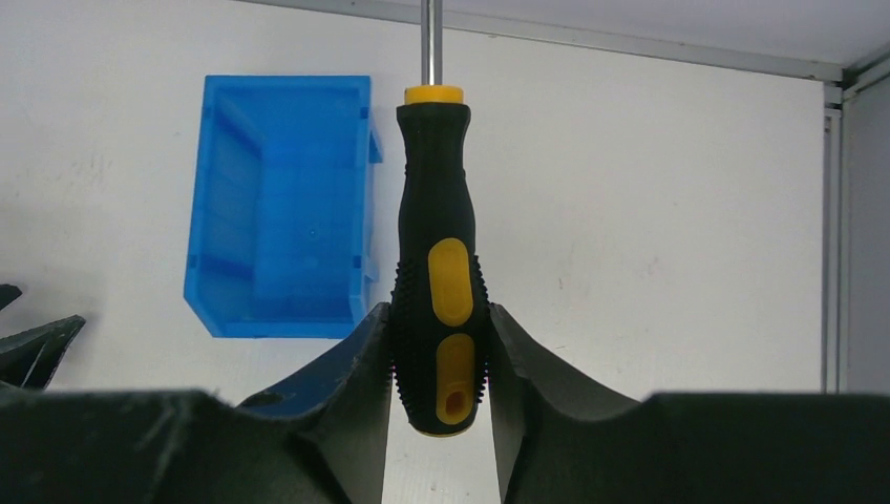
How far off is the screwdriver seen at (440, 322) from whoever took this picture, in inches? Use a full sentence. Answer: The screwdriver seen at (440, 322) appears at a camera distance of 4.9 inches.
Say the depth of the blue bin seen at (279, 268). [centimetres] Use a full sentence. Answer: The blue bin seen at (279, 268) lies at roughly 49.2 centimetres from the camera.
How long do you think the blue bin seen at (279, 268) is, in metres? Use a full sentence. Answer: The longest visible dimension of the blue bin seen at (279, 268) is 0.242 metres.
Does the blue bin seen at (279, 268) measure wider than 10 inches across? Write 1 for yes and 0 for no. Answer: 0
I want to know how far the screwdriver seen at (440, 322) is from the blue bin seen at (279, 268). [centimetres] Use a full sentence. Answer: As the crow flies, the screwdriver seen at (440, 322) to the blue bin seen at (279, 268) is 40.9 centimetres.
